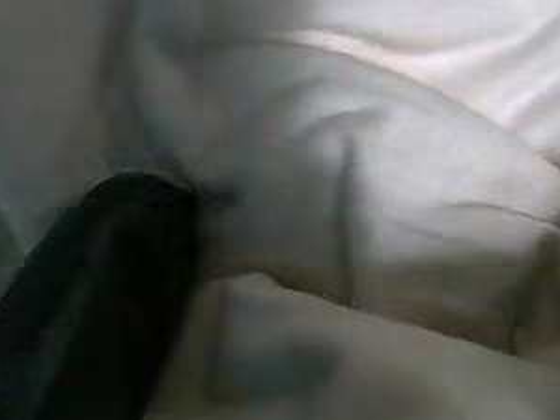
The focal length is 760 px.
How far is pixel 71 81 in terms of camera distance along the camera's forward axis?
10.0 centimetres

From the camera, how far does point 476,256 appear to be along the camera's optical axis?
0.304 feet

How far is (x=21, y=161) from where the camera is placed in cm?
10.2

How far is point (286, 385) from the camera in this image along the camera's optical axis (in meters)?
0.084

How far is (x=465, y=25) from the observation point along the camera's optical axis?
0.312 ft

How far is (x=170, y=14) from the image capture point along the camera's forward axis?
0.313 ft

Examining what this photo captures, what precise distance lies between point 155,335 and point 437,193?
0.124ft

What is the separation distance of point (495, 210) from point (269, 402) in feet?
0.119

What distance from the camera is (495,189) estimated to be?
9.4cm

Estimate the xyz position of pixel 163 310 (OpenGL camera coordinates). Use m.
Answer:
(-0.014, -0.012, -0.090)

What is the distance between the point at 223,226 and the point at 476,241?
0.032m

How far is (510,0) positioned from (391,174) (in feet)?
0.093

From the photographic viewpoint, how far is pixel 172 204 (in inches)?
3.65

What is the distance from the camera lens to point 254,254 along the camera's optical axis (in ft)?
0.317

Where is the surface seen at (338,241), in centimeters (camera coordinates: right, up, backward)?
(0.7, -0.4, -9.3)

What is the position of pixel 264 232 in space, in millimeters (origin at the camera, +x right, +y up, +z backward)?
(-2, -3, -96)

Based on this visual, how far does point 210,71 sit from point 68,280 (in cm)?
3.4

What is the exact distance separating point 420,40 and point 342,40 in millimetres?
11
